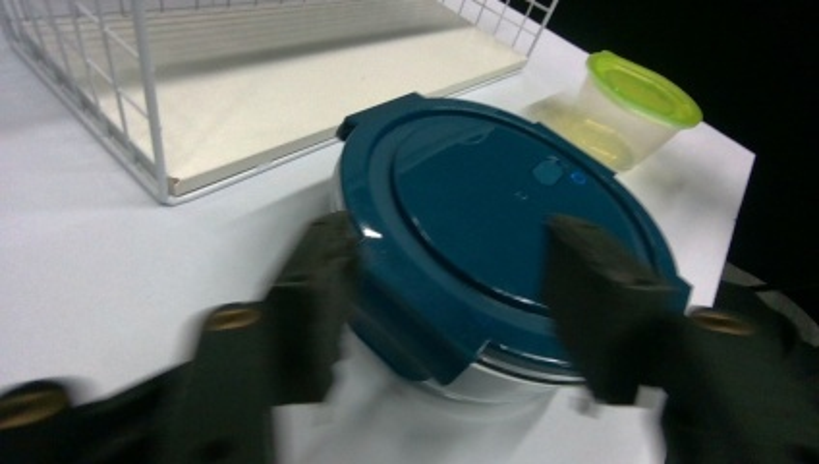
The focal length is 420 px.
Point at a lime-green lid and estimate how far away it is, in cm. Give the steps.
Location: (667, 101)
Edges: (587, 64), (700, 120)
Size in pixels = √((700 − 587)² + (120 − 64)²) = 126 px
Physical size ≈ 10.0 cm
Distance from the camera = focal length × physical size / size in pixels = 420 × 10.0 / 126 = 33.3 cm
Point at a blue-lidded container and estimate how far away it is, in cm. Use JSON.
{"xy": [458, 176], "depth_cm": 17.1}
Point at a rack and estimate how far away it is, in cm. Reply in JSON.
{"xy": [211, 86], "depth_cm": 25.3}
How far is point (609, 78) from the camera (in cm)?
35.7
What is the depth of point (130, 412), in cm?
5.8
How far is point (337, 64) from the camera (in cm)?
31.7
